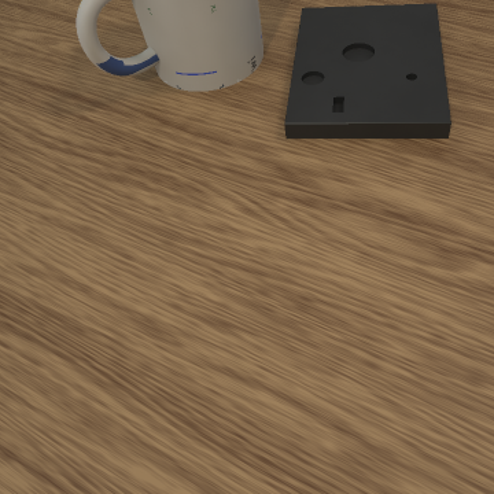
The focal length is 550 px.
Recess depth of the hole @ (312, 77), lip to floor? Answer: 3 mm
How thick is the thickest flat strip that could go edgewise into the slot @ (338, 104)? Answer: 6 mm
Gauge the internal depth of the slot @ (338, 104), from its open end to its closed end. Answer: 4 mm
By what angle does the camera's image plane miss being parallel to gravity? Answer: 52 degrees
